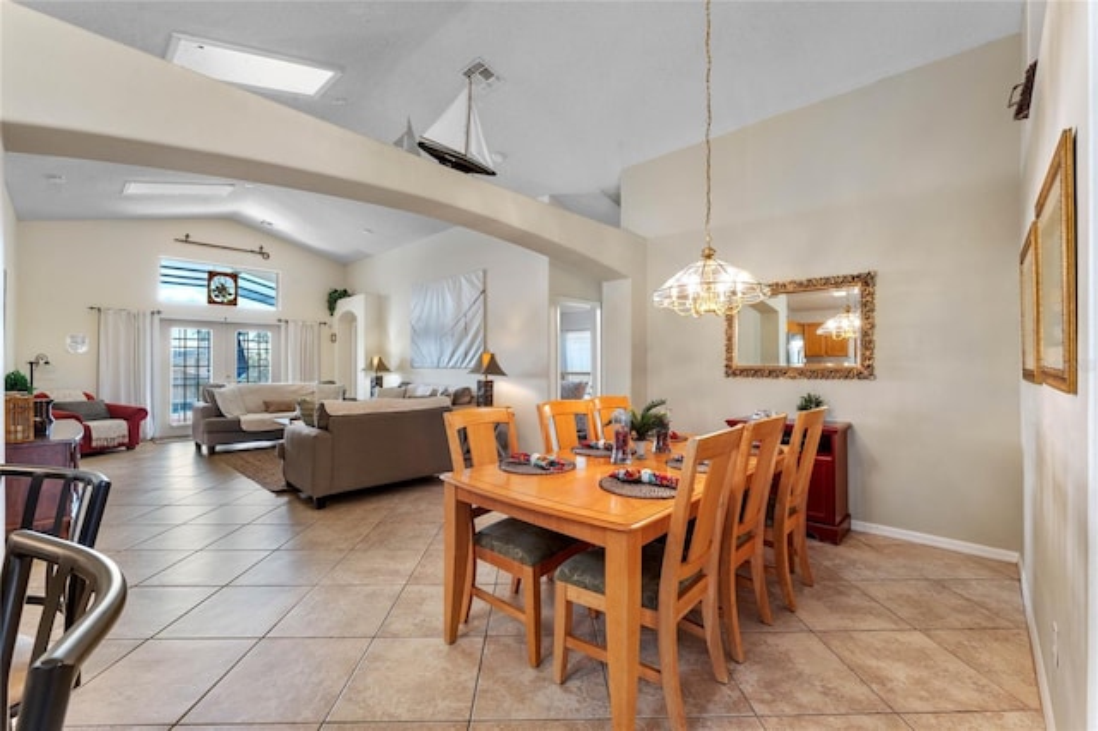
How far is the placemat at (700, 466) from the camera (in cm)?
232.8
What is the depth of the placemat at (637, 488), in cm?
186.6
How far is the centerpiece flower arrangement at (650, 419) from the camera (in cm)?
265.8
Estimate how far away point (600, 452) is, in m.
2.62
